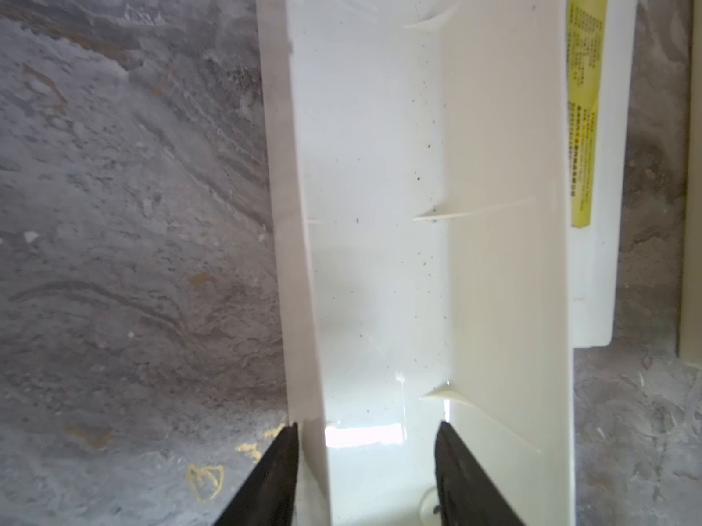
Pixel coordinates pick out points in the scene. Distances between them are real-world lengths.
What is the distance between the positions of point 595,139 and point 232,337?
0.710 ft

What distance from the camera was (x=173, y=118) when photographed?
0.372ft

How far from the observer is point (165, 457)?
4.47 inches

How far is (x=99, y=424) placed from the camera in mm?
107

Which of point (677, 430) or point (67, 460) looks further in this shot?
point (677, 430)

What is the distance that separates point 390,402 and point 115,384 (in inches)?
4.29

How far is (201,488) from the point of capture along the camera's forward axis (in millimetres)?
118

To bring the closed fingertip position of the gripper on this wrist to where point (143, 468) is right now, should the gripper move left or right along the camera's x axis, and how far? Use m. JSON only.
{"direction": "left", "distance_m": 0.081}

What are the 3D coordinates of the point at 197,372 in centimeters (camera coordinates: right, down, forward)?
(-5.9, 4.0, 11.7)

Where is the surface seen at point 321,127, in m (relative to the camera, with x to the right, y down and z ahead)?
(-0.012, -0.052, 0.124)

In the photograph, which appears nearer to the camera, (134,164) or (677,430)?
(134,164)

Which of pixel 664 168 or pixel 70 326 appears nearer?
pixel 70 326

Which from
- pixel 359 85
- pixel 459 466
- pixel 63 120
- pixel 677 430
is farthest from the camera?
pixel 677 430

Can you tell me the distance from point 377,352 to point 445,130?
0.102 m

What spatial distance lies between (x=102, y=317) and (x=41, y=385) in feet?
0.087

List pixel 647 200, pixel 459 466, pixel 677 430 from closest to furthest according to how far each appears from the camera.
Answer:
pixel 459 466
pixel 647 200
pixel 677 430

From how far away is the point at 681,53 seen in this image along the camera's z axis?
21.3 cm

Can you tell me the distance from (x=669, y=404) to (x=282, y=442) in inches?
12.26

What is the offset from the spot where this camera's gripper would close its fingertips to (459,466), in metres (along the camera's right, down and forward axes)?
(0.022, -0.005, -0.023)

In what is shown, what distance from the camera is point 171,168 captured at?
11.3 cm

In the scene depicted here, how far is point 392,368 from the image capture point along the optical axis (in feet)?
0.451

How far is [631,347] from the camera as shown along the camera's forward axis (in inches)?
7.96

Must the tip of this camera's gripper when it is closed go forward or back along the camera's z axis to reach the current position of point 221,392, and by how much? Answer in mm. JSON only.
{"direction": "forward", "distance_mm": 25}

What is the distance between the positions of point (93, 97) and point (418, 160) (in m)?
0.123

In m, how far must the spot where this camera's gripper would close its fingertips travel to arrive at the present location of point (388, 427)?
0.050

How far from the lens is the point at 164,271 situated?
0.371 ft

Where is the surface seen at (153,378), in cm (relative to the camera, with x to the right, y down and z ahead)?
(-7.3, 4.0, 11.2)
